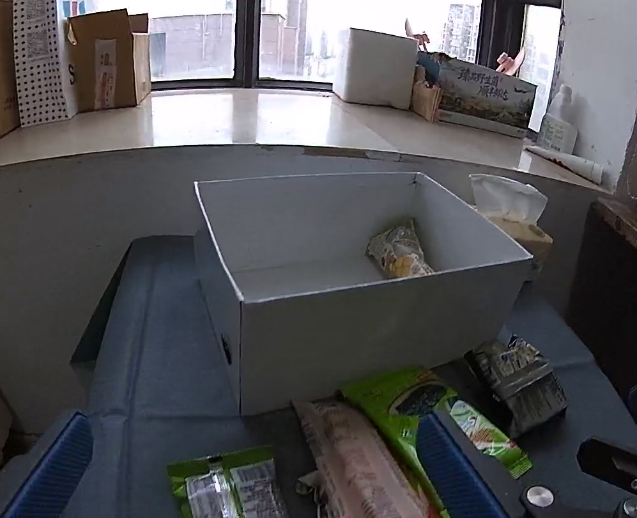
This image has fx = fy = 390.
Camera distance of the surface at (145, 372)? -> Its depth is about 315 millimeters.
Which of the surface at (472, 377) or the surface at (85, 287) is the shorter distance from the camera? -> The surface at (472, 377) is nearer the lens.
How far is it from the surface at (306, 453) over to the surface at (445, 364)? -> approx 177 millimeters
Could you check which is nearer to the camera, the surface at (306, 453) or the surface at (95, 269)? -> The surface at (306, 453), it seems.
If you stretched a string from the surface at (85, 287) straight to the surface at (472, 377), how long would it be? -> I'd say 547 millimeters.
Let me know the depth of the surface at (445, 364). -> Depth: 376 millimeters.
